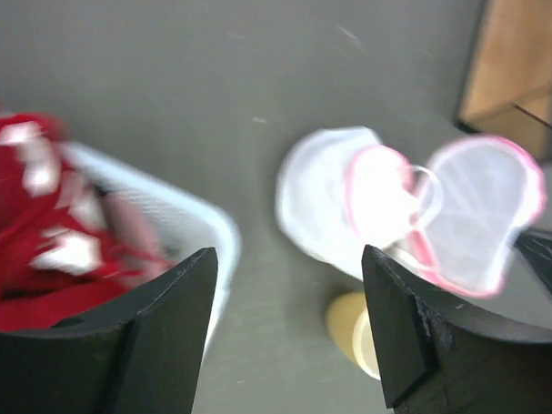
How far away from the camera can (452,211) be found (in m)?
0.360

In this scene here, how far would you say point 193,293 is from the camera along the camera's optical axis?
0.116 metres

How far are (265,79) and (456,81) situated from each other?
297 millimetres

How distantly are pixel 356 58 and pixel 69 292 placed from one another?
431 mm

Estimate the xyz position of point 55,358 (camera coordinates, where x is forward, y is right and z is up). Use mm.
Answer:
(50, -31, -21)

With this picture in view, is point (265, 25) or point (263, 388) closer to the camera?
point (263, 388)

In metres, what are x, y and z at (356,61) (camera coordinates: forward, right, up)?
(0.481, 0.110, 0.198)

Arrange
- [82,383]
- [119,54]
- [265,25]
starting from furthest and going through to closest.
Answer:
[265,25] > [119,54] > [82,383]

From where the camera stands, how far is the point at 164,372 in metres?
0.090

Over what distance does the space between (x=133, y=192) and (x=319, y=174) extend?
18.5 cm

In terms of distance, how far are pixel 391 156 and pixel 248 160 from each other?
0.166 meters

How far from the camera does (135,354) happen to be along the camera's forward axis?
7.4 cm

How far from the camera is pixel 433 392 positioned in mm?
75

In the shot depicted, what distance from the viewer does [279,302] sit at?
426mm

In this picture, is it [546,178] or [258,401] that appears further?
[546,178]

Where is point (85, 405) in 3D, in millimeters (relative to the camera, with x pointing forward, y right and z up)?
(61, -33, -34)

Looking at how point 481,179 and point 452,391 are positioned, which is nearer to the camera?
point 452,391

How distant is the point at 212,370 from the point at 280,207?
0.654ft

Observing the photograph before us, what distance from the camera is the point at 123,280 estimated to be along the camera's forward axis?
0.307 meters

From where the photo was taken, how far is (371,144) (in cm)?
38.1

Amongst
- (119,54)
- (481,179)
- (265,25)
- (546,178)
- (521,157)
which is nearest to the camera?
(521,157)

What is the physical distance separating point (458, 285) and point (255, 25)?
1.258ft

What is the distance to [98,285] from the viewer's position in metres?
0.288
